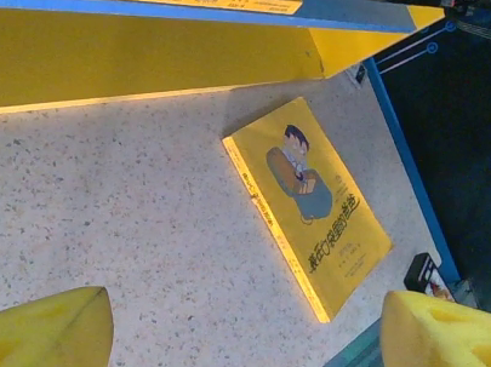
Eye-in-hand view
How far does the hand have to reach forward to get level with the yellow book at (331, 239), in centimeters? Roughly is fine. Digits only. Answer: 34
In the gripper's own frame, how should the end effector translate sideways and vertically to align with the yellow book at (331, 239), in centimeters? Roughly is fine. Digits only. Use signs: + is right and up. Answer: 9, -25
